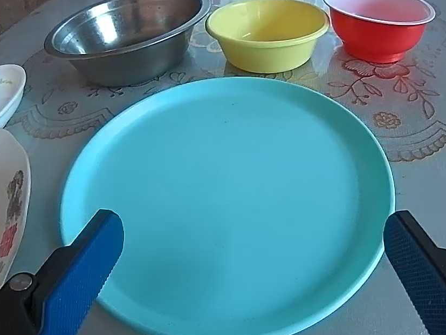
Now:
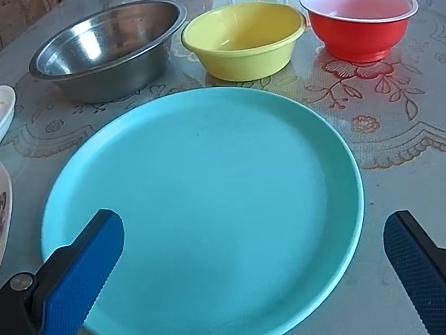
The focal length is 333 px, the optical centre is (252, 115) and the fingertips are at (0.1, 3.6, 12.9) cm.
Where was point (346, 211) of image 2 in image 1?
[378, 201]
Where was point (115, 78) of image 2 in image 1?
[133, 62]
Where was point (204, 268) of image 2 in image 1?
[230, 256]
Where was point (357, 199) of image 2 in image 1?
[388, 189]
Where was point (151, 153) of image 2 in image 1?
[175, 138]
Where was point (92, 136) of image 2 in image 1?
[111, 120]
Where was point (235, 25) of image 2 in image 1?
[258, 18]
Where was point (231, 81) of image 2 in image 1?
[253, 72]
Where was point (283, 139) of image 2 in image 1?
[312, 131]
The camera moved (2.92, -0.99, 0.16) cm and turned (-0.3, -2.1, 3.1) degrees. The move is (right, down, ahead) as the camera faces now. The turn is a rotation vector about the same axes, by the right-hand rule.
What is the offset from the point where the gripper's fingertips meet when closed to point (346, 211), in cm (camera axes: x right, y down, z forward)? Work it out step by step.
Match in image 1: (378, 201)
Lens distortion: too large to triangulate
Estimated depth ≈ 17.4 cm
Right of the camera ≈ 5.3 cm
Down from the camera ≈ 5.3 cm
From the fingertips = (right, down, depth) - fingertips = (5.3, 5.3, 17.4) - (0.1, 3.6, 12.9) = (5.2, 1.7, 4.5) cm
Between the fingers? no
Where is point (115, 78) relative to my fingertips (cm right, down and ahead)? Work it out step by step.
Match in image 1: (133, 62)
Lens distortion: too large to triangulate
Estimated depth ≈ 27.1 cm
Right of the camera ≈ -12.0 cm
Down from the camera ≈ -3.2 cm
From the fingertips = (right, down, depth) - fingertips = (-12.0, -3.2, 27.1) - (0.1, 3.6, 12.9) = (-12.1, -6.8, 14.2) cm
Between the fingers? no
